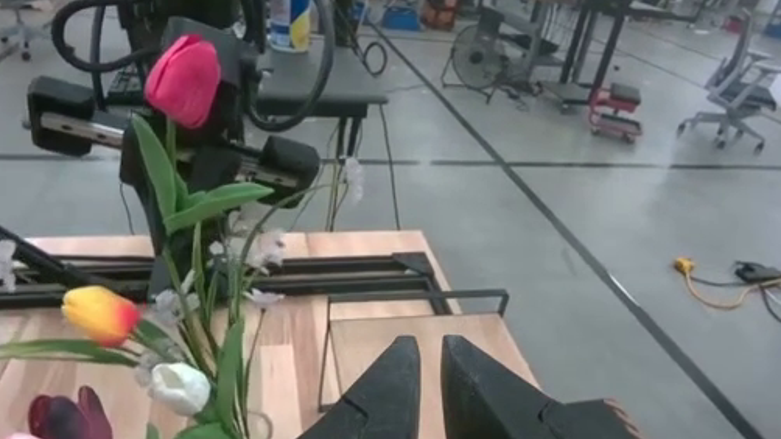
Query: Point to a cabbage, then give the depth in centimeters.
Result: There isn't a cabbage in this view.
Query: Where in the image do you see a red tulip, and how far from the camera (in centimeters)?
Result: (181, 78), 27.1 cm
